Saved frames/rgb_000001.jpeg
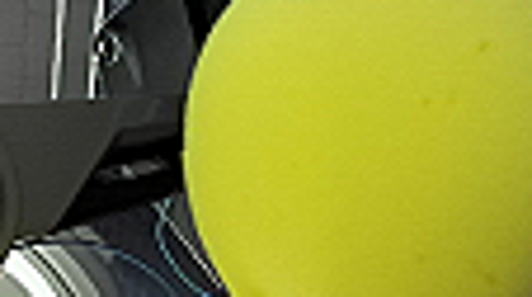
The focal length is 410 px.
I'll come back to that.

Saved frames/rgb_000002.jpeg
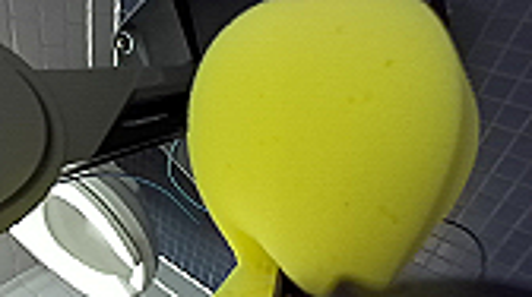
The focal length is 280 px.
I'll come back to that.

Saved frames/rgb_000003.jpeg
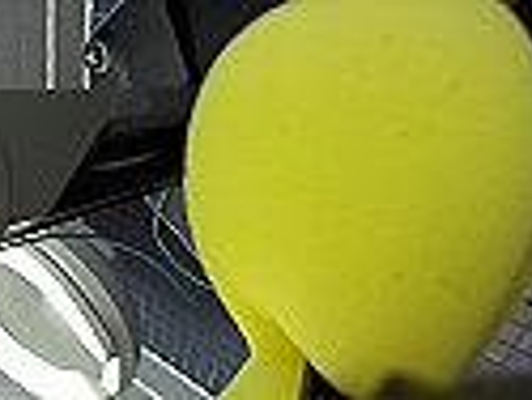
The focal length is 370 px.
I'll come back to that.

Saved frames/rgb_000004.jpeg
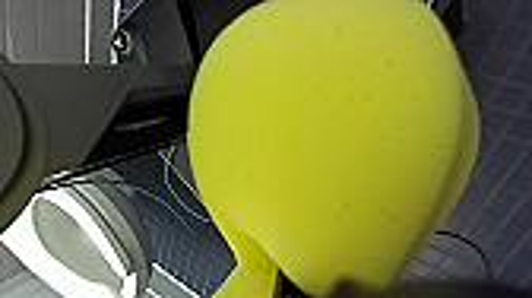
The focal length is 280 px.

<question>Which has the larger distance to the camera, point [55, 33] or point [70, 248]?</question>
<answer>point [55, 33]</answer>
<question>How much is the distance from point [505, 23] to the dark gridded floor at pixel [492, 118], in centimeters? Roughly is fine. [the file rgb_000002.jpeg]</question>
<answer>20 cm</answer>
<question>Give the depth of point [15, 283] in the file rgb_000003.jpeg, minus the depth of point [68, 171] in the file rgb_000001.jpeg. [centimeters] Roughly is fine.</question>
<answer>61 cm</answer>
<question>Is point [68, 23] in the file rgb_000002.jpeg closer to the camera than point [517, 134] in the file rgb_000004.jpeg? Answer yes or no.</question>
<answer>no</answer>
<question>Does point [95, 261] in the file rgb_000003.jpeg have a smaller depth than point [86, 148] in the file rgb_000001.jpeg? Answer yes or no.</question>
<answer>no</answer>
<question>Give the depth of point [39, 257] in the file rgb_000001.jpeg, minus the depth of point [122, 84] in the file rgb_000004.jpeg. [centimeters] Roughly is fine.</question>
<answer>50 cm</answer>
